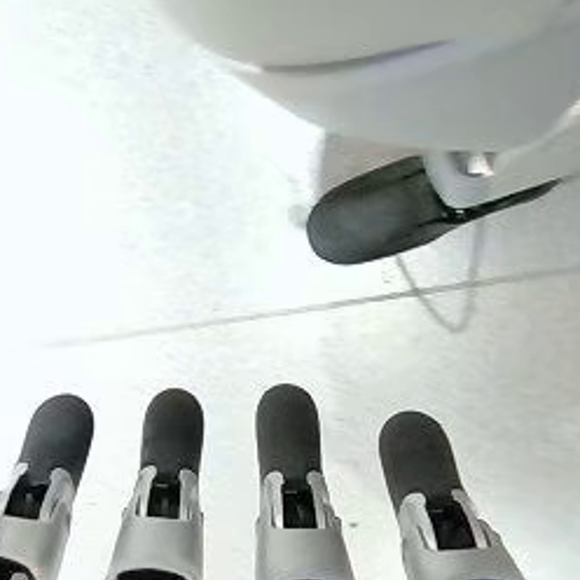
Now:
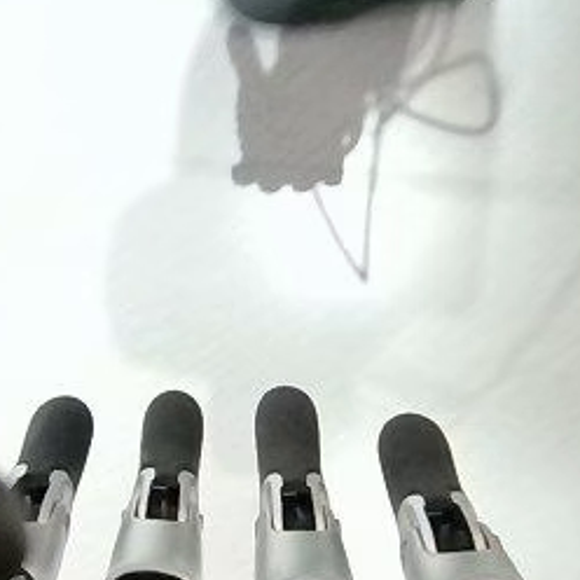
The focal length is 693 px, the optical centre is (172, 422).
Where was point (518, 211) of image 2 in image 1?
[334, 346]
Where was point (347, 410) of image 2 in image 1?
[248, 548]
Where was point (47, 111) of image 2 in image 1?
out of view
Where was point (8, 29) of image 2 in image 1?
out of view
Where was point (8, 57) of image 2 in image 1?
out of view
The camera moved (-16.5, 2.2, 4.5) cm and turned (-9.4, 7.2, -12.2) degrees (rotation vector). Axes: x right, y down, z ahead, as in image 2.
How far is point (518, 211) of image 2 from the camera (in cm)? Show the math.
Same point in image 1: (334, 346)
Lens distortion: small
With the camera's turn undone = (334, 346) rotated by (9.4, -7.2, 12.2) degrees = (272, 259)
Shift in x = 272 - 518 = -246 px
Pixels from centre = 272 - 172 = 100 px
Depth = (focal length * move right - pixels from centre * move ahead) / shift = (693 * (-16.5) - 100 * 4.5) / (-246) = (-11434.5 - 450) / (-246) = -11884.5 / (-246) = 48.3 cm
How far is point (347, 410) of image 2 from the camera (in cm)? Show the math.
Same point in image 1: (248, 548)
Lens distortion: small
With the camera's turn undone = (248, 548) rotated by (9.4, -7.2, 12.2) degrees = (145, 437)
Shift in x = 145 - 347 = -202 px
Pixels from centre = 145 - 172 = -27 px
Depth = (focal length * move right - pixels from centre * move ahead) / shift = (693 * (-16.5) - (-27) * 4.5) / (-202) = (-11434.5 - (-121.5)) / (-202) = -11313 / (-202) = 56.0 cm
